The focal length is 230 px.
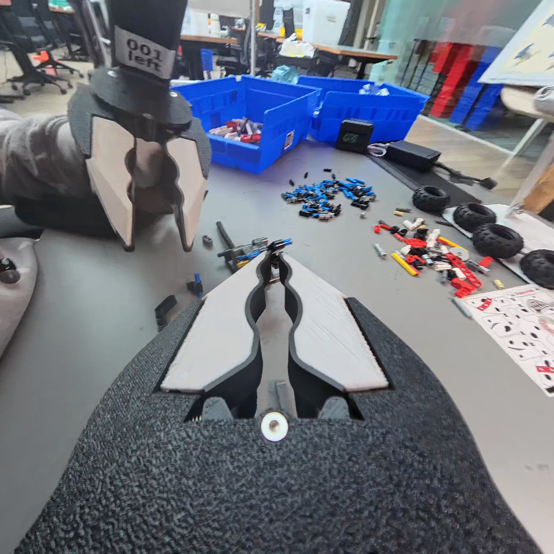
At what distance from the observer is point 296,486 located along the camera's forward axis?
0.141 feet

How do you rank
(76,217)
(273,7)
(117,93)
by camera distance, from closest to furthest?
1. (117,93)
2. (76,217)
3. (273,7)

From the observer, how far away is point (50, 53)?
3673mm

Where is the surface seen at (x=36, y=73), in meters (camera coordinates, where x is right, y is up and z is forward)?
(-3.362, 2.845, 3.253)

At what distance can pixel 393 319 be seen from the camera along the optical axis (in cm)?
23.7

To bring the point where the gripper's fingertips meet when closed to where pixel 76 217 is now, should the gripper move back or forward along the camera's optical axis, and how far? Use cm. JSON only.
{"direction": "forward", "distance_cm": 12.7}

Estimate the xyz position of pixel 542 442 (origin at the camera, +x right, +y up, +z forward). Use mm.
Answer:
(195, -122, 170)

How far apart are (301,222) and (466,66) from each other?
5445mm

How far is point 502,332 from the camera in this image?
0.236 meters

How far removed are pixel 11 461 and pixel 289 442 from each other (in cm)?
20.2

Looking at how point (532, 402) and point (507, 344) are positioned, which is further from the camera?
point (507, 344)

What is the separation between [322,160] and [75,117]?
17.79 inches

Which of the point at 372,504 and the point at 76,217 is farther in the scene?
the point at 76,217

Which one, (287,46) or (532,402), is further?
(287,46)

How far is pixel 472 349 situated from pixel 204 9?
2641mm

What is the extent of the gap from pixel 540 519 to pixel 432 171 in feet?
1.876

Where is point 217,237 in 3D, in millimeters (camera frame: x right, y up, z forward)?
(-78, 51, 304)

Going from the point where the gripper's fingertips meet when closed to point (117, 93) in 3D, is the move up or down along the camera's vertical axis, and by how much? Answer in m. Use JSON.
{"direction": "up", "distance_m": 0.126}

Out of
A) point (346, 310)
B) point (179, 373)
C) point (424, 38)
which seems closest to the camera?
point (179, 373)

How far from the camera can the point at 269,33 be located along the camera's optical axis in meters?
4.373

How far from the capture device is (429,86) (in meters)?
4.121

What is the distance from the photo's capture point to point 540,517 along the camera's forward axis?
142mm

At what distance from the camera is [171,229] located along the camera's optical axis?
30.8 centimetres

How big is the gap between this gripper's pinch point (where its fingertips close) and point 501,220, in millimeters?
440

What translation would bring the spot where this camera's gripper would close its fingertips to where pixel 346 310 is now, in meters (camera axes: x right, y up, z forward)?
(0.027, -0.027, -0.062)

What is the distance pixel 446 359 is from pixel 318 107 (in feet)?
2.347

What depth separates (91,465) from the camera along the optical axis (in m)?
0.049
